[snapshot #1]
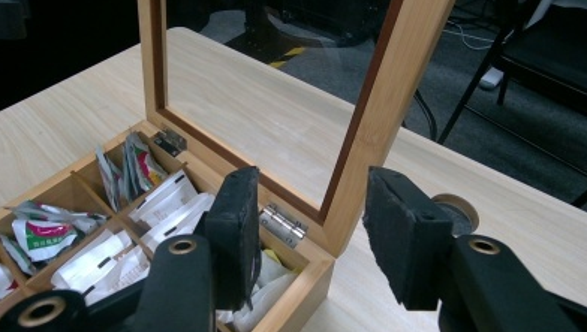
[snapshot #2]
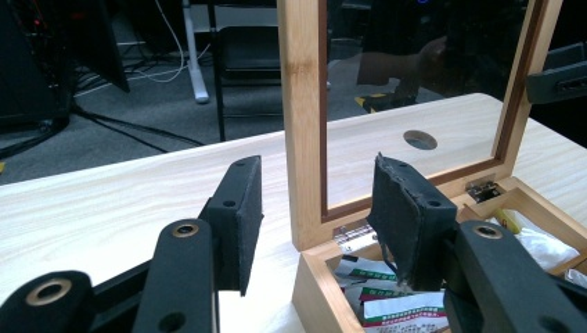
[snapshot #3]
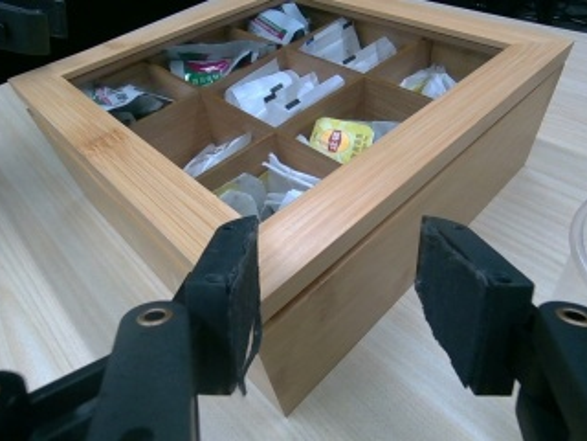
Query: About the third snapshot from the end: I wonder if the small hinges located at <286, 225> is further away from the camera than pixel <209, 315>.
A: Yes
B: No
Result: A
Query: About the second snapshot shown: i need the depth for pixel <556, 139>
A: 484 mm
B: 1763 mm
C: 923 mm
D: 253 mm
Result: A
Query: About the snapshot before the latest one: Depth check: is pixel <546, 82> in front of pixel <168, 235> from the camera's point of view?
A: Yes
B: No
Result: B
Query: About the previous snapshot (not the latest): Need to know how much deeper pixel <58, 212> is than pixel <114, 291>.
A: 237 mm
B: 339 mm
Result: A
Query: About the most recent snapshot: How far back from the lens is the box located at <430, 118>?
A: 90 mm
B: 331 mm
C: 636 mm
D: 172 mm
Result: D
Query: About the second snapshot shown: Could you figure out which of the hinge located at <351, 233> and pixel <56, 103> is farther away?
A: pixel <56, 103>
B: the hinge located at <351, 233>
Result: A
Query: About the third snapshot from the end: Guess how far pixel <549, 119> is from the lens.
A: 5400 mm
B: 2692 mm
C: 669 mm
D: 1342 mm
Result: D
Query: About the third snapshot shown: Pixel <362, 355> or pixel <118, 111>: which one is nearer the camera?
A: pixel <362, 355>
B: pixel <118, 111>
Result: A
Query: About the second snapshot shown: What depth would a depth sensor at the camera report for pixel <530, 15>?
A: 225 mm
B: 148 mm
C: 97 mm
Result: A
